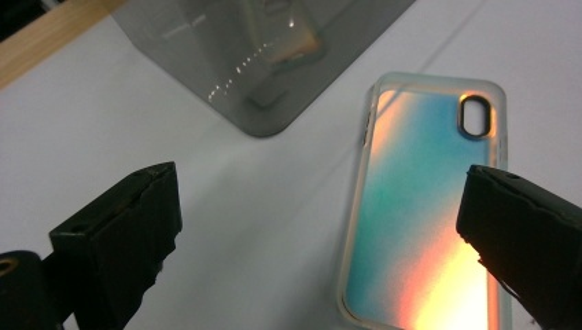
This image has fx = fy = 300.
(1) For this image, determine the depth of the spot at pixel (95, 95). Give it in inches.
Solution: 8.8 inches.
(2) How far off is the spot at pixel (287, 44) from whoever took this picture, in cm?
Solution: 22.2 centimetres.
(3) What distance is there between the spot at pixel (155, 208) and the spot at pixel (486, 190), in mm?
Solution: 88 millimetres.
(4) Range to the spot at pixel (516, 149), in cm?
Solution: 16.8 centimetres.
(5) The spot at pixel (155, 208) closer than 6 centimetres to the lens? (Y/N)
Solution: N.
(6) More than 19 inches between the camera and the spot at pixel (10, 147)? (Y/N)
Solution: N.
